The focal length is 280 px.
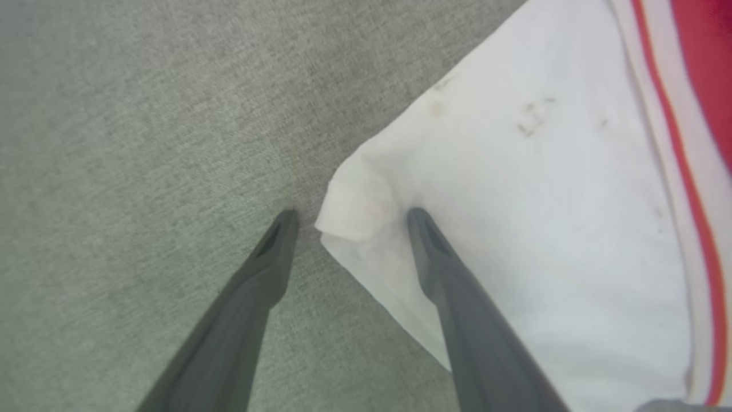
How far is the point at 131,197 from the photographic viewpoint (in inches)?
3.93

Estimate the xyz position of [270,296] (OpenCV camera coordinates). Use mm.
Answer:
(-26, 28, 78)

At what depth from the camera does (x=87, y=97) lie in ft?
0.312

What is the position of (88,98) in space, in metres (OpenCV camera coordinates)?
(-0.098, -0.035, 0.095)

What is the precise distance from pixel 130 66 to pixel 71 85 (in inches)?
0.92

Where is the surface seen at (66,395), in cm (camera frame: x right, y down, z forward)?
(-12.9, 8.7, 11.1)

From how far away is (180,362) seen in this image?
54 millimetres

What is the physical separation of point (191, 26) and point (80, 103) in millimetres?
49

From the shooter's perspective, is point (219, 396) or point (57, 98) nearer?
point (219, 396)

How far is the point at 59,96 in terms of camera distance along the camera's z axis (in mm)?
94

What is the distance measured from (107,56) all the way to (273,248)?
91 mm

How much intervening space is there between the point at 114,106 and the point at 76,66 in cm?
2.0

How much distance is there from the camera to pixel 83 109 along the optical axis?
95 mm

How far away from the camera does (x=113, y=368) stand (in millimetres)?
109

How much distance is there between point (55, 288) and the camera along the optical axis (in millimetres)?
104

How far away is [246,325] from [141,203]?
7.0 centimetres

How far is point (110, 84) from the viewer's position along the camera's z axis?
0.095 metres

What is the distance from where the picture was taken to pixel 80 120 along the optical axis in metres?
0.095

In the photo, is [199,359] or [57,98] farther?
[57,98]
